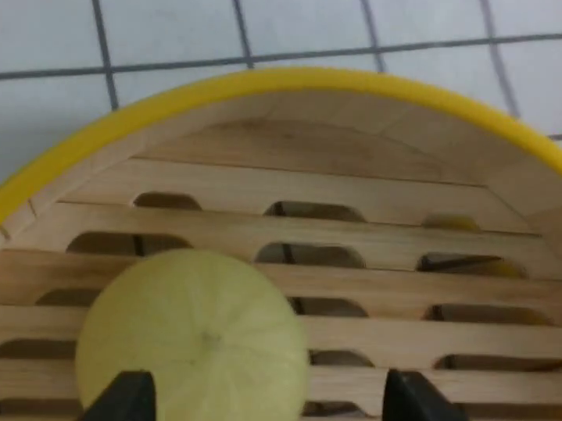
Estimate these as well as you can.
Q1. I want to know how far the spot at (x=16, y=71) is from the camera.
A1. 9.1 inches or so.

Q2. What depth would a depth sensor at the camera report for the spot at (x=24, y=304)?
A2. Roughly 7.2 inches.

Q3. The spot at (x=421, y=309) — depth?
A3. Approximately 8.5 inches.

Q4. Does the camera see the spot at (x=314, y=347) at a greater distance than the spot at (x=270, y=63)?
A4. nope

